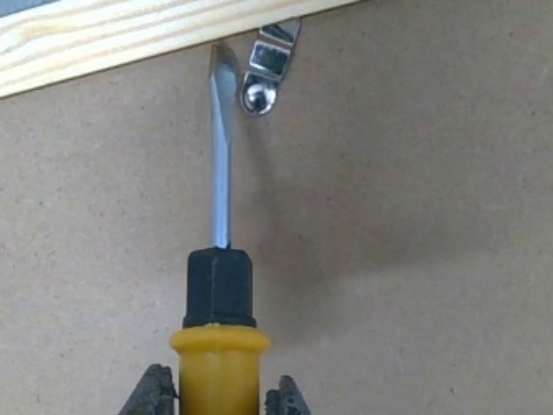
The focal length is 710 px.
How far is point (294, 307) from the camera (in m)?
0.180
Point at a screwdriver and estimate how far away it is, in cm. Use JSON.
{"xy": [219, 342], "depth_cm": 12.4}
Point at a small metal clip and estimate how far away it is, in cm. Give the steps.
Position in the image: (276, 38)
Endpoints: (250, 114), (282, 22)
Apparent size = sqrt((282 - 250)^2 + (114 - 22)^2) = 97 px
Physical size ≈ 2.0 cm
Depth = focal length * physical size / apparent size = 710 * 2.0 / 97 = 14.6 cm
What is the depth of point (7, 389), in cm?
19.3
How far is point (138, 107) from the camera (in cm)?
16.0
